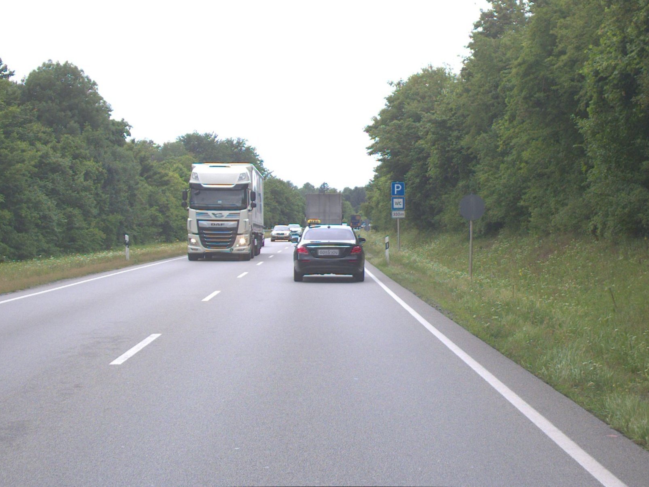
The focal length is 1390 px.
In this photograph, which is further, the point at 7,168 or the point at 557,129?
the point at 7,168

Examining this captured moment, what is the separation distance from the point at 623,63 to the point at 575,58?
19.9 feet

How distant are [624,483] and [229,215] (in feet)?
163

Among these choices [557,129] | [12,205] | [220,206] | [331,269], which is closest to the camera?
[331,269]

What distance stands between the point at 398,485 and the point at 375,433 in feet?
6.36

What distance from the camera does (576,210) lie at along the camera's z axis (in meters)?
36.6

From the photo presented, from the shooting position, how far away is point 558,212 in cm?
4340

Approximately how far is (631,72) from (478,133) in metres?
32.4

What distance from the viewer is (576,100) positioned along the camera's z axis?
36869mm

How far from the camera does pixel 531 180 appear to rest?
157 ft

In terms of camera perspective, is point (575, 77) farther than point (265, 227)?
No

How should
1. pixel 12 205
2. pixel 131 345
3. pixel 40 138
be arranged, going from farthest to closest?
pixel 40 138 > pixel 12 205 > pixel 131 345

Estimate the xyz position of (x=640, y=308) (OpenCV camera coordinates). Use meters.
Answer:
(5.20, 1.06, 22.85)

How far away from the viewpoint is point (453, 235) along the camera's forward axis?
7261 cm

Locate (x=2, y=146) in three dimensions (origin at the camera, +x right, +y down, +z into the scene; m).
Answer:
(-16.21, -4.86, 70.03)

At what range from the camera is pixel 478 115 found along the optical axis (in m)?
60.6

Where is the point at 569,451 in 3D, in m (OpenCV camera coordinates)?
(1.63, 1.38, 9.24)

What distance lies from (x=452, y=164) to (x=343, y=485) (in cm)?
5521

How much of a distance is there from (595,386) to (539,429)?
9.21 feet

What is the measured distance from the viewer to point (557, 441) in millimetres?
9655

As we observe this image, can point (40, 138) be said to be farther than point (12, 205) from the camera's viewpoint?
Yes

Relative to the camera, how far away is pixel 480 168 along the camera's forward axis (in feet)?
199

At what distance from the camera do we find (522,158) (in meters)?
48.2
